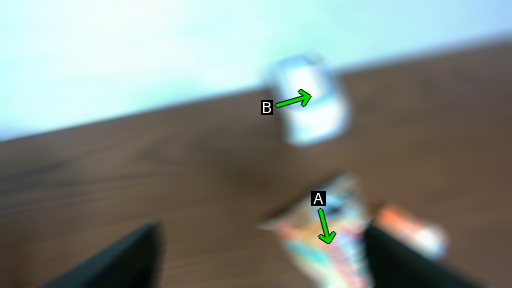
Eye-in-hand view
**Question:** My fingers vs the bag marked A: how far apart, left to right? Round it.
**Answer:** Centering the tool tip on the bag marked A calls for a sideways translation of 8 cm right.

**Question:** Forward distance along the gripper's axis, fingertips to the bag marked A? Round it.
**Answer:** Along where the gripper points, the separation between its tips and the bag marked A is 15 cm.

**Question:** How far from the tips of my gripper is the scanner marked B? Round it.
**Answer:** The distance from the fingertips to the scanner marked B is 34 cm.

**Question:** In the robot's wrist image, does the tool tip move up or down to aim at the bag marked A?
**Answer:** In the gripper's camera frame, the direction toward the bag marked A is down.

